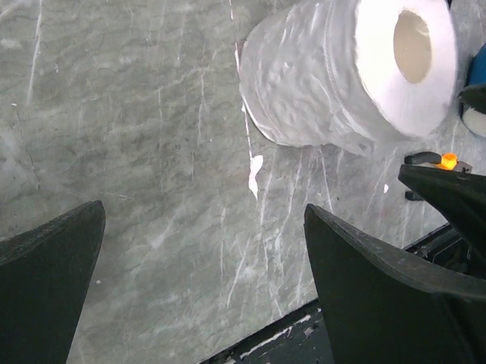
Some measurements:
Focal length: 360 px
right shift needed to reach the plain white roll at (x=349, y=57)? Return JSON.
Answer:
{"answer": true}
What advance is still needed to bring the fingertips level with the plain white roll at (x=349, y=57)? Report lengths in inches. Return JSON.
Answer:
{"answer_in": 3.0}
